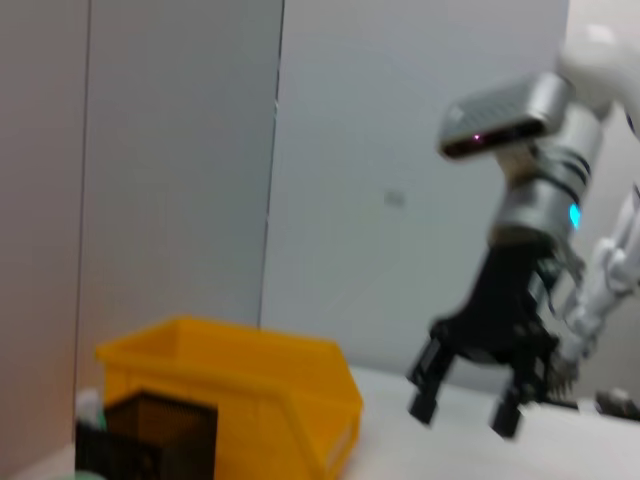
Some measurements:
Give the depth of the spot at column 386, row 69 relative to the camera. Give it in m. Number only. 0.878
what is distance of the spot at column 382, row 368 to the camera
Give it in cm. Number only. 92.2
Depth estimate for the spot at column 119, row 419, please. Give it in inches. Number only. 17.9
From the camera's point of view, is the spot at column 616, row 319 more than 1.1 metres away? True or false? True
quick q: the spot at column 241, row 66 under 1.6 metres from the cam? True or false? True
